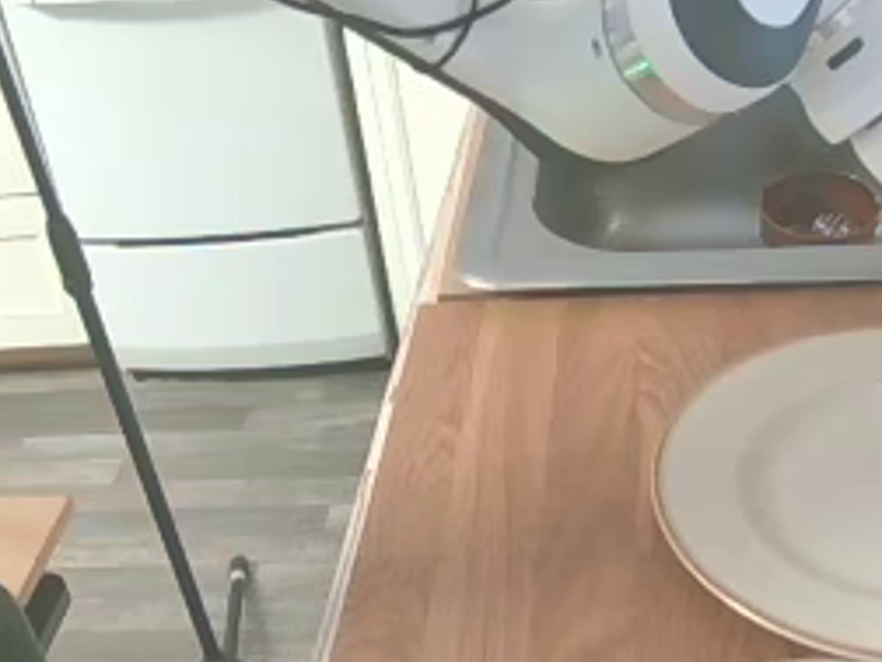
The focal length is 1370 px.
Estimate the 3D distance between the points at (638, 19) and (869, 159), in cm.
14.6
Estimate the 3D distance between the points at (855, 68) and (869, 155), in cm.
4.5
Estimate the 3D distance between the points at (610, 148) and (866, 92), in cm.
13.2
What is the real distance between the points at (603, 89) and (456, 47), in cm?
7.7
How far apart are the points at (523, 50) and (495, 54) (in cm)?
2.0
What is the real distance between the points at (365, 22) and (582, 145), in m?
0.134
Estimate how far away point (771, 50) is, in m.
0.644
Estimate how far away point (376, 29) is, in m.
0.670
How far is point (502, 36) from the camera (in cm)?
70.9
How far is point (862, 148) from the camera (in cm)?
70.3
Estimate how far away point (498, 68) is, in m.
0.706
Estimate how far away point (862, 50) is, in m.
0.700
